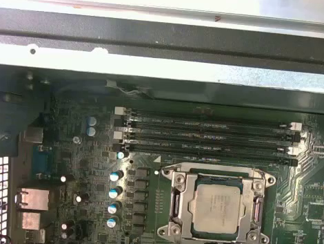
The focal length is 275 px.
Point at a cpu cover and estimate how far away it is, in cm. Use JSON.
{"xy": [217, 174], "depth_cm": 24.4}
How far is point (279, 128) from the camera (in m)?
0.242
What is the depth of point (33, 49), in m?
0.093
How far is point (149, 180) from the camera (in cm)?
24.6
